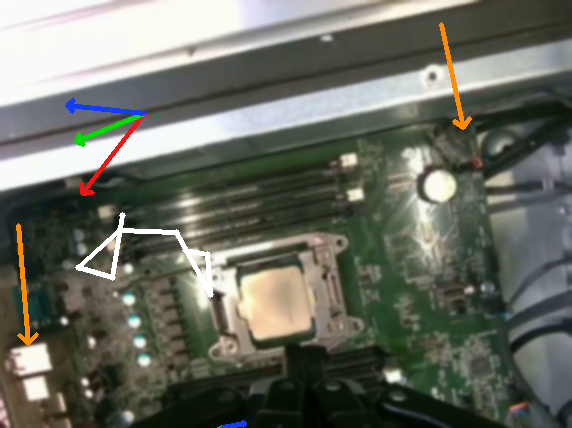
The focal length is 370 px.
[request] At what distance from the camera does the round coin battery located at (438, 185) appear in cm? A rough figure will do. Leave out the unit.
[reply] 23
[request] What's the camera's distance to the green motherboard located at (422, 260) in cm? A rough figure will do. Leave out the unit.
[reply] 24
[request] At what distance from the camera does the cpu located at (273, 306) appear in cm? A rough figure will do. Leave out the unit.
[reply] 24
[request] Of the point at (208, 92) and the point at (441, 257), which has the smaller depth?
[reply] point at (208, 92)
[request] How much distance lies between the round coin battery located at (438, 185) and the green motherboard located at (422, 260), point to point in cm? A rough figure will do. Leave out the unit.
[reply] 5
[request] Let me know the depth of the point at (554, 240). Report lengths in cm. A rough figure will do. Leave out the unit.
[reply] 26
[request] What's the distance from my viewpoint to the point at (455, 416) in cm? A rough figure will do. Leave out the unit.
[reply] 10
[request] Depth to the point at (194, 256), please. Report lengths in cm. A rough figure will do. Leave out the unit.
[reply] 24
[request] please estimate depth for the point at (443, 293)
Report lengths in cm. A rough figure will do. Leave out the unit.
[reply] 23
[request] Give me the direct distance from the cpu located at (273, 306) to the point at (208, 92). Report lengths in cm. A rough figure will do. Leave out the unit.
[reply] 18
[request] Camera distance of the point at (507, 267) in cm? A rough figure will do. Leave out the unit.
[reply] 26
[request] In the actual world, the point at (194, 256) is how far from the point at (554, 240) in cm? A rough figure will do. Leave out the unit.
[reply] 25
